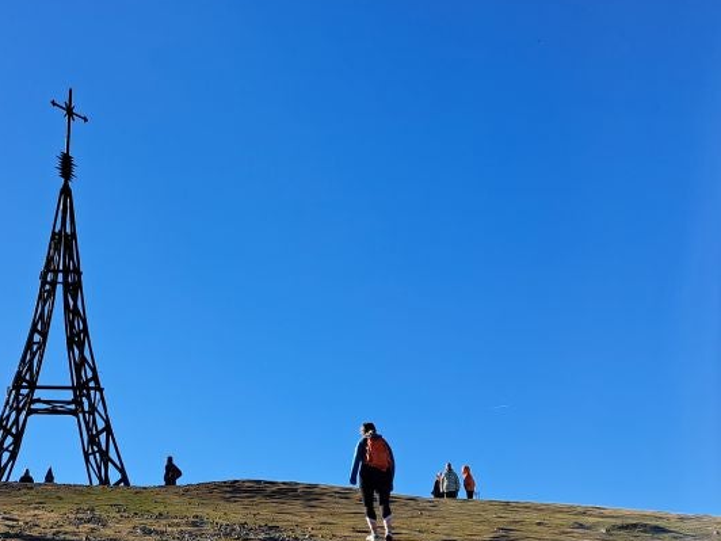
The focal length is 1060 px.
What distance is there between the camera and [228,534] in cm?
2440

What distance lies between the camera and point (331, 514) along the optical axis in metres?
31.7

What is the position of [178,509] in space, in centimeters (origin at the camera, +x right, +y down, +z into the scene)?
(-532, 694, 3083)

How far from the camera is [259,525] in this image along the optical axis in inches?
1056

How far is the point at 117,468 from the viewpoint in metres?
54.7

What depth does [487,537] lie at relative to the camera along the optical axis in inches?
1053

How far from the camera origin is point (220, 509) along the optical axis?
1237 inches

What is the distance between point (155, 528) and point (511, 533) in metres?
9.06

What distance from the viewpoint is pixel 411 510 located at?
1335 inches

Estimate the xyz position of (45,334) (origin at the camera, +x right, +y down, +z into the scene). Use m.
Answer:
(-16.73, 3.49, 55.20)

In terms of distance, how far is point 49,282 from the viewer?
55728mm

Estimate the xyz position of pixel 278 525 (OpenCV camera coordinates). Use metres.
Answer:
(-2.13, 6.46, 27.25)

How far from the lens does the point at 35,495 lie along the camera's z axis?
32937mm
